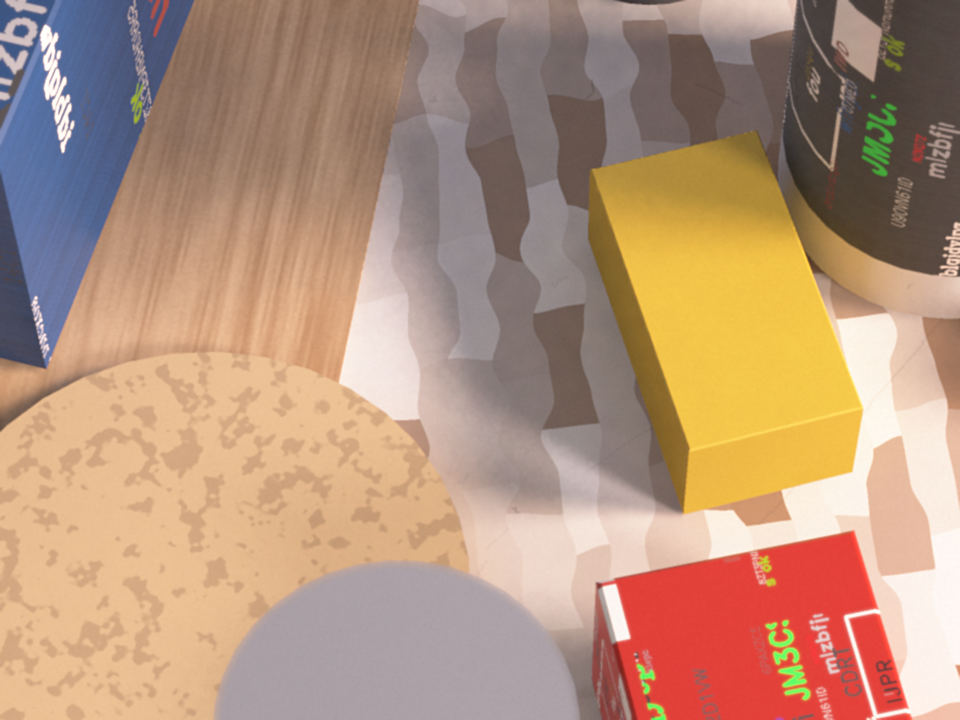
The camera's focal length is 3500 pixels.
### Would a 0.99 inches slot accommodate the block @ [723, 322] widthwise? Yes or no?
No

### Depth to the block @ [723, 322], please. Don't use digits.
Twenty-five inches

